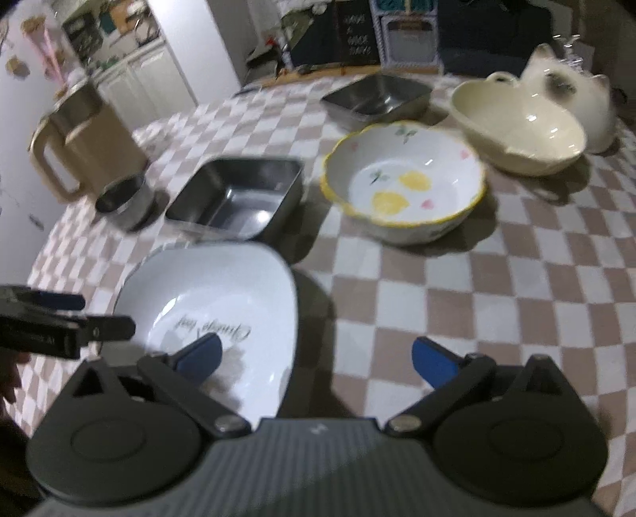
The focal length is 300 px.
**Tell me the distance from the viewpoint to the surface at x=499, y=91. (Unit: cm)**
~28.9 cm

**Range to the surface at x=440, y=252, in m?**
~0.233 m

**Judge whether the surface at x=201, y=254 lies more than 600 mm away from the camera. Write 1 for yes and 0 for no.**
0

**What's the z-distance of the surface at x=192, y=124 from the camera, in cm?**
~49.3 cm

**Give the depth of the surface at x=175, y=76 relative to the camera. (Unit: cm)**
~170.5 cm

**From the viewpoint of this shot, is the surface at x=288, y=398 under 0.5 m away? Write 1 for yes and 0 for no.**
1

